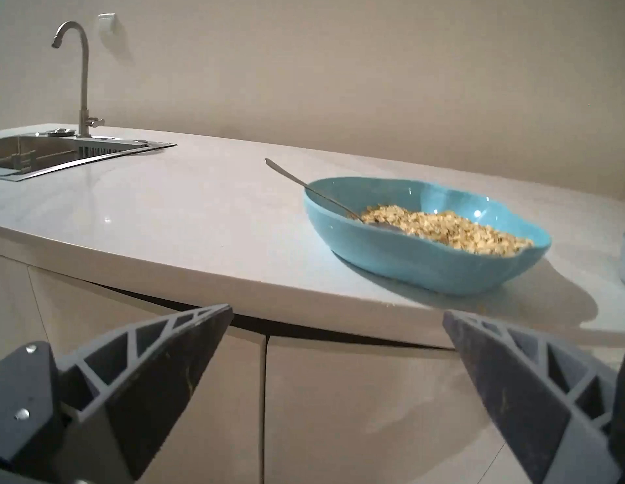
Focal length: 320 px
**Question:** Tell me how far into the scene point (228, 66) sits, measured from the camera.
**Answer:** About 106.3 centimeters

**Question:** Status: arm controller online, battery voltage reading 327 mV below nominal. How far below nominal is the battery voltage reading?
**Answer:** The battery voltage reading is 327 mV below nominal.

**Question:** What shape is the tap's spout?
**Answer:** A curved hook

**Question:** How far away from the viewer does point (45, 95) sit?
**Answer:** About 116.3 centimeters

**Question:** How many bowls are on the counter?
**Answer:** One

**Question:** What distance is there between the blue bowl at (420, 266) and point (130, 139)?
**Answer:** About 89.3 centimeters

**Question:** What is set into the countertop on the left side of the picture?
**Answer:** A metal sink

